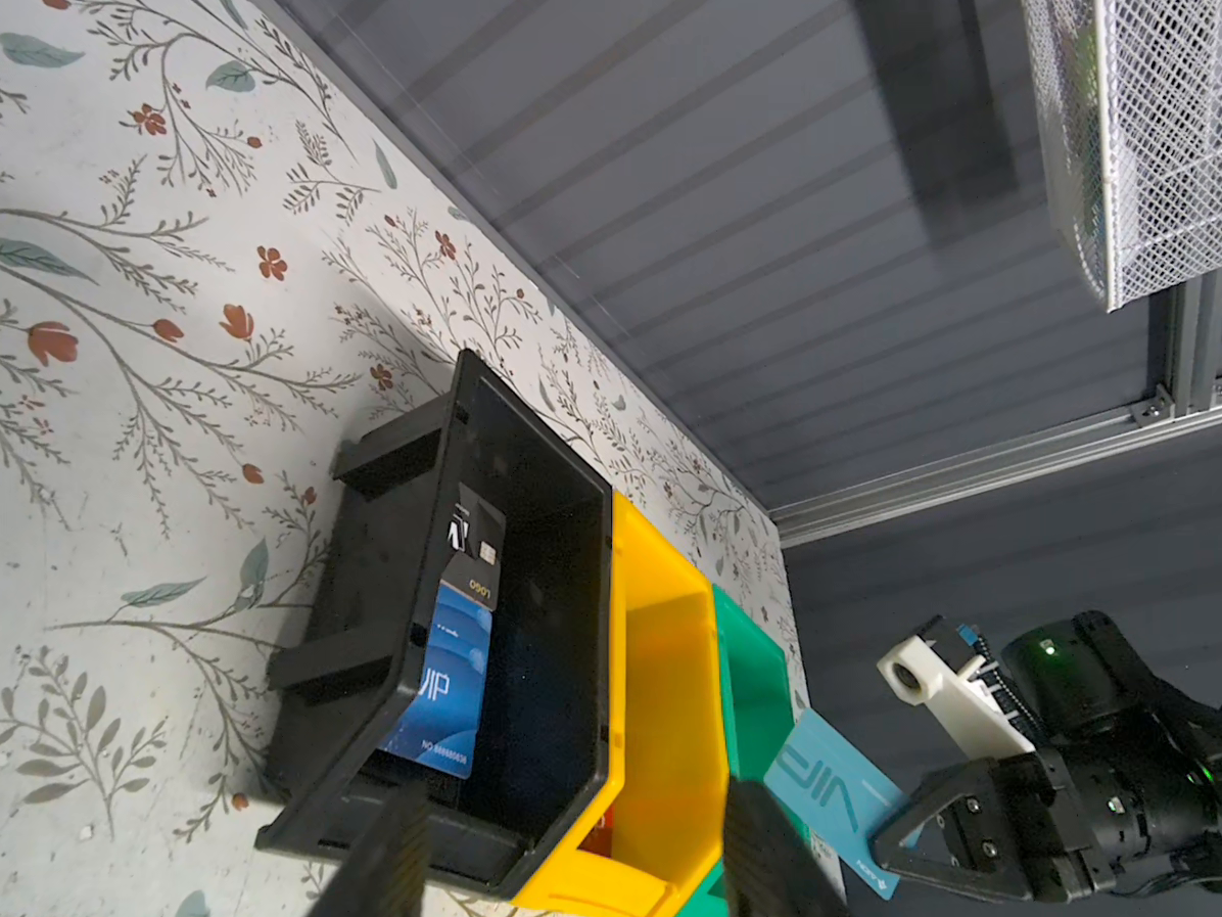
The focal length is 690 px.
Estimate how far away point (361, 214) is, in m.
0.389
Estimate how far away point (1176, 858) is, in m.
0.381
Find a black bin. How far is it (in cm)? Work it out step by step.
Location: (521, 759)
Opposite edges: (319, 589), (608, 651)
Apparent span = sqrt((608 - 319)**2 + (651 - 589)**2) = 296 px
Actual span ~ 12.9 cm
Distance from the camera = focal length * actual span / apparent span = 690 * 12.9 / 296 = 30.1 cm
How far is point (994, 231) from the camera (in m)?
0.556
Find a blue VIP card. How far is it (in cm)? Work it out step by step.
Location: (432, 738)
Opposite edges: (423, 763), (481, 604)
Apparent span = sqrt((481 - 423)**2 + (763 - 604)**2) = 169 px
Actual span ~ 7.3 cm
Distance from the camera = focal length * actual span / apparent span = 690 * 7.3 / 169 = 29.8 cm
